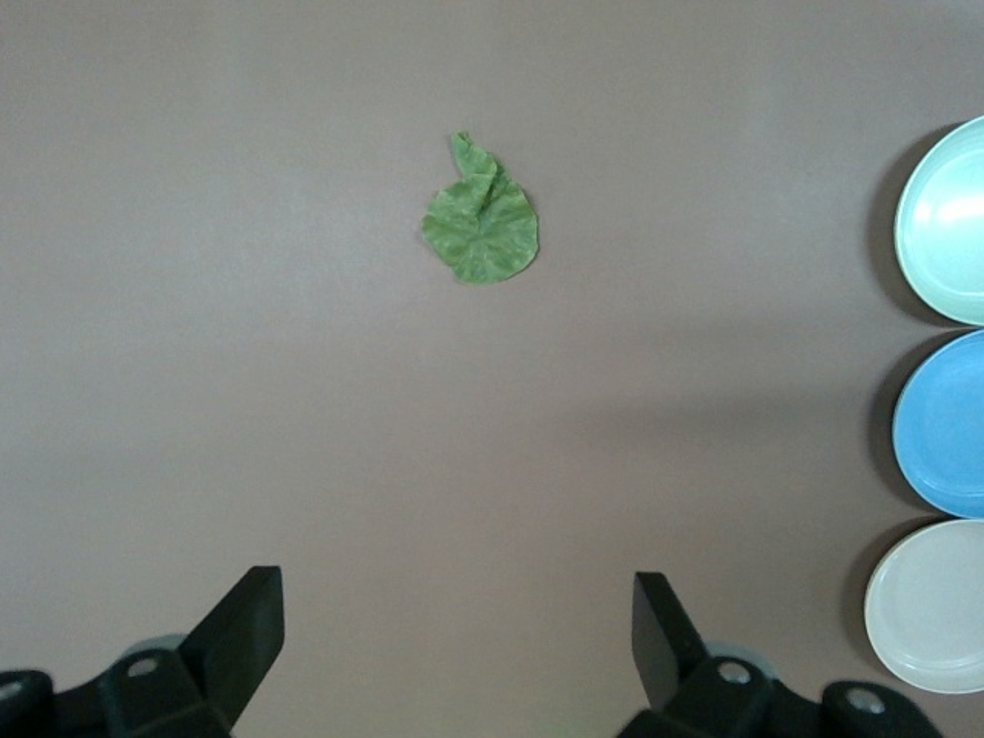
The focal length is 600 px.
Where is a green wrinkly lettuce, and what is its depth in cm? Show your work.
Pixel: (483, 229)
Edges: (431, 246), (513, 182)
Size in the image = sqrt((513 - 431)^2 + (246 - 182)^2) = 104 px
Real size: about 10.3 cm
Depth = focal length * real size / size in the image = 600 * 10.3 / 104 = 59.4 cm
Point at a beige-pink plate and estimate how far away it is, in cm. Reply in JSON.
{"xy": [929, 608], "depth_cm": 64.3}
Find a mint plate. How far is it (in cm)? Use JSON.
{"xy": [946, 225], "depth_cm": 57.6}
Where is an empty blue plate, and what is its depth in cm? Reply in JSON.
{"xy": [946, 423], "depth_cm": 60.7}
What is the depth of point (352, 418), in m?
0.635
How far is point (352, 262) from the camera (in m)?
0.608
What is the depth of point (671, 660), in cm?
11.5
